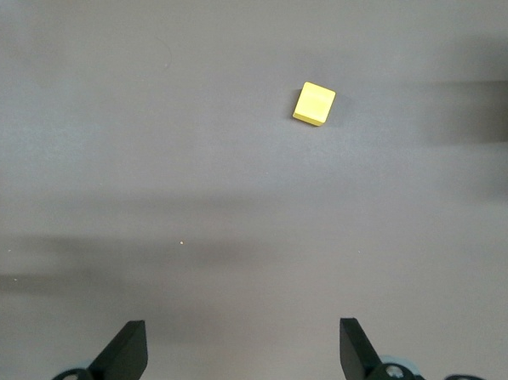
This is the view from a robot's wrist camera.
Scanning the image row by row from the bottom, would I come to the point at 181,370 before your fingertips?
Yes
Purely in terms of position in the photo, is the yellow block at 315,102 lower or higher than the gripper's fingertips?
Higher
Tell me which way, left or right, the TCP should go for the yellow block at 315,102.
Right
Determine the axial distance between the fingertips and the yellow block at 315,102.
~36.5 cm
